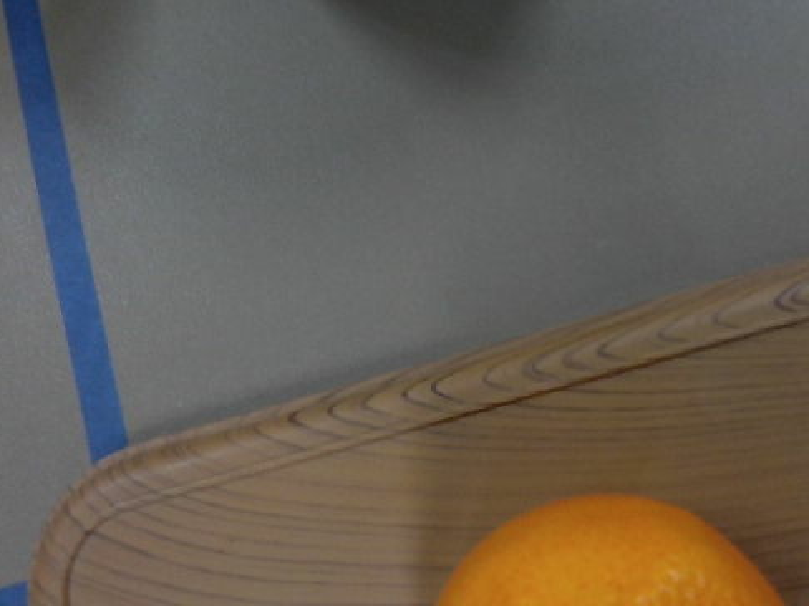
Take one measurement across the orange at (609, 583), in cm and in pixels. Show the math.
Physical size ~ 5.7 cm
Endpoints: (446, 583), (768, 583)
Size in pixels = 768 - 446 = 322 px
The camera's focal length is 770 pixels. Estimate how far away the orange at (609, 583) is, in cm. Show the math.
Distance from the camera = focal length * physical size / size in pixels = 770 * 5.7 / 322 = 13.6 cm
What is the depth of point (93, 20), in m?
0.215
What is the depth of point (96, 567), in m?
0.177
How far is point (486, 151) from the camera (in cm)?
19.9
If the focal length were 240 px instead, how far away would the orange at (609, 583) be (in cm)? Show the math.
Distance from the camera = focal length * physical size / size in pixels = 240 * 5.7 / 322 = 4.2 cm
